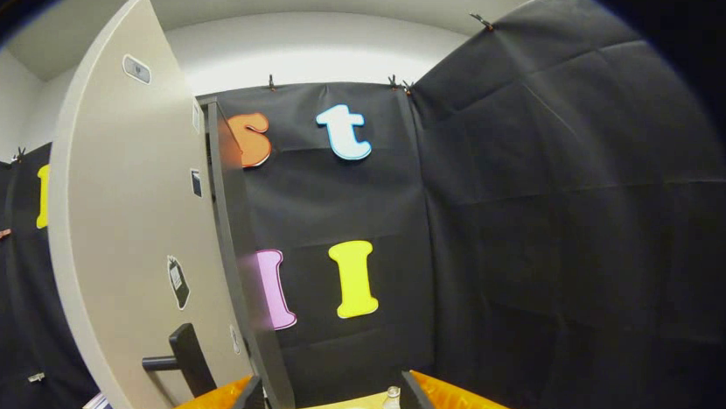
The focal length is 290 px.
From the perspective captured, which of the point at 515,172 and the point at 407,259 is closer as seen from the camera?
the point at 515,172

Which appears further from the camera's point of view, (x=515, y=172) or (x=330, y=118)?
(x=330, y=118)

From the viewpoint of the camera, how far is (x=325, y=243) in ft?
3.42

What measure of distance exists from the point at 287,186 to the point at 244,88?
54.3 cm

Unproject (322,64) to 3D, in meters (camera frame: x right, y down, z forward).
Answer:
(-0.166, -0.783, 1.218)

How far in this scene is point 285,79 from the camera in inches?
44.85

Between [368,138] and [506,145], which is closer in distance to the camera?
[506,145]

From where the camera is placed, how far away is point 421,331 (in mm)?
1104

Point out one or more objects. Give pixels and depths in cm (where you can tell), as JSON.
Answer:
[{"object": "dark thin panel", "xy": [241, 282], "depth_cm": 44.8}, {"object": "black bar handle", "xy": [189, 361]}]

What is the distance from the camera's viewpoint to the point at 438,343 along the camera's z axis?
1.10 m

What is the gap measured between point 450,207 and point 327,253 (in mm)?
517

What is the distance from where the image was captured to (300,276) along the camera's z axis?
3.244 ft

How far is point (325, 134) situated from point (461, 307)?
95.2 cm

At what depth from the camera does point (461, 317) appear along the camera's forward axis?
1011mm

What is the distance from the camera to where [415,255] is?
1.16 meters

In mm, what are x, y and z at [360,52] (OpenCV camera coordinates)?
(15, -922, 1301)

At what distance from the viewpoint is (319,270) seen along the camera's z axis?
1017 millimetres

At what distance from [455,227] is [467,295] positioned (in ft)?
0.99
